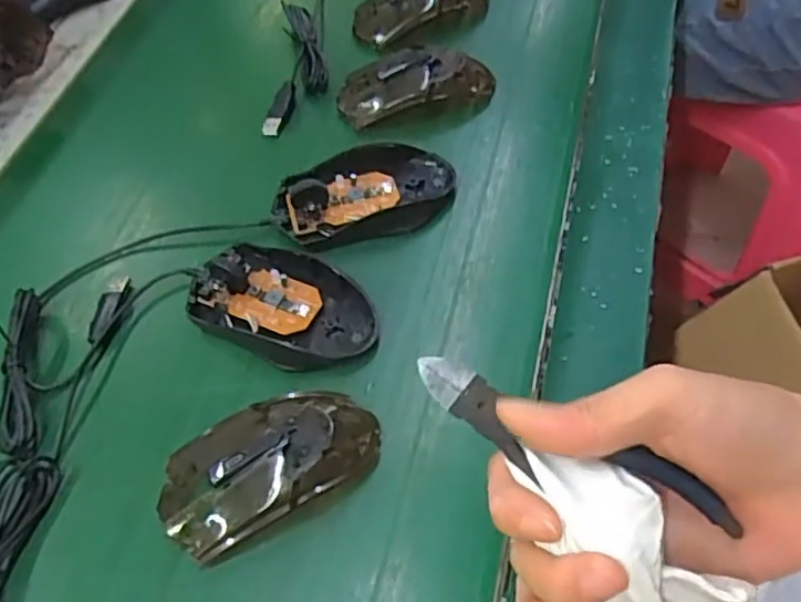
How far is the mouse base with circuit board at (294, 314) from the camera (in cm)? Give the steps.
Opposite edges: (203, 266), (373, 347)
True size ≈ 10.7 cm
Size in pixels = √((373 − 203)² + (347 − 266)²) = 188 px
Focal length ≈ 720 px
Distance = focal length × true size ÷ size in pixels = 720 × 10.7 ÷ 188 = 41.0 cm
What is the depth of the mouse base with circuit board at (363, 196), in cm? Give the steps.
Opposite edges: (271, 212), (455, 172)
True size ≈ 11.9 cm
Size in pixels = √((455 − 271)² + (212 − 172)²) = 188 px
Distance = focal length × true size ÷ size in pixels = 720 × 11.9 ÷ 188 = 45.6 cm
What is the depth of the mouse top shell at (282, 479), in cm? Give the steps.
Opposite edges: (161, 522), (371, 413)
True size ≈ 11.6 cm
Size in pixels = √((371 − 161)² + (522 − 413)²) = 237 px
Distance = focal length × true size ÷ size in pixels = 720 × 11.6 ÷ 237 = 35.2 cm
